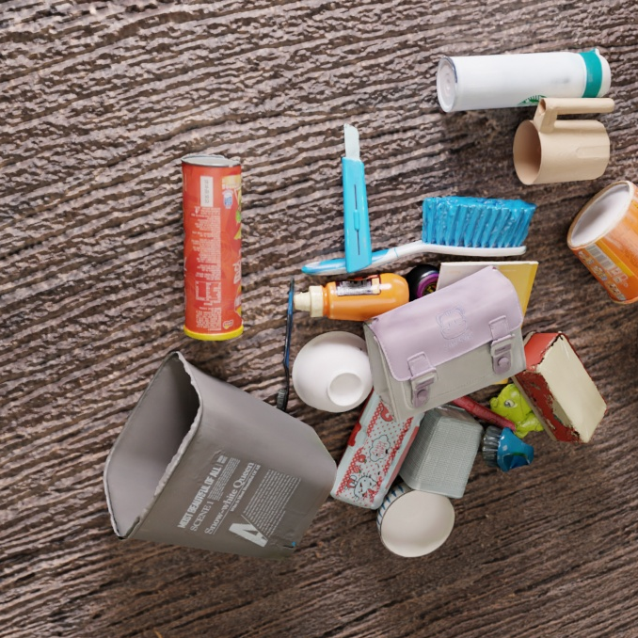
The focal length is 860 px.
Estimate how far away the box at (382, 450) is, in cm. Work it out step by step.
Edges: (379, 397), (334, 498)
Physical size parallel to the image plane ~ 15.7 cm
Size in pixels = sqrt((379 - 334)**2 + (498 - 397)**2) = 111 px
Depth = focal length * physical size / size in pixels = 860 * 15.7 / 111 = 121.6 cm
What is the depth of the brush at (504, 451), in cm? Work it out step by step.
Edges: (480, 448), (534, 448)
Physical size parallel to the image plane ~ 7.8 cm
Size in pixels = 534 - 480 = 54 px
Depth = focal length * physical size / size in pixels = 860 * 7.8 / 54 = 124.2 cm
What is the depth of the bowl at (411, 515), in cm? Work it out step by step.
Edges: (376, 519), (454, 519)
Physical size parallel to the image plane ~ 11.5 cm
Size in pixels = 454 - 376 = 78 px
Depth = focal length * physical size / size in pixels = 860 * 11.5 / 78 = 126.8 cm
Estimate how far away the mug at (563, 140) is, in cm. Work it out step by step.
Edges: (513, 143), (609, 142)
Physical size parallel to the image plane ~ 12.7 cm
Size in pixels = sqrt((609 - 513)**2 + (143 - 142)**2) = 96 px
Depth = focal length * physical size / size in pixels = 860 * 12.7 / 96 = 113.8 cm
